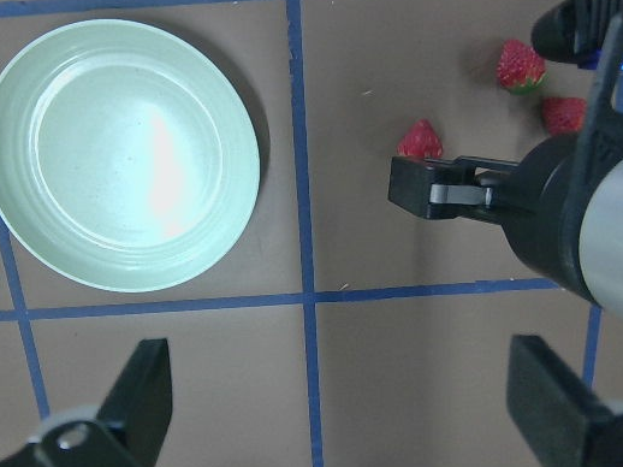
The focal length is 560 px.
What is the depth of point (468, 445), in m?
0.51
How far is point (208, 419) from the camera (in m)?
0.50
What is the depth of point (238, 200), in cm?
42.0
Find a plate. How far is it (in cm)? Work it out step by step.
Location: (120, 154)
Endpoints: (17, 54), (221, 258)
Size in pixels = sqrt((221 - 17)**2 + (258 - 54)**2) = 288 px
Actual size ~ 19.9 cm
Distance from the camera = focal length * actual size / size in pixels = 560 * 19.9 / 288 = 38.7 cm
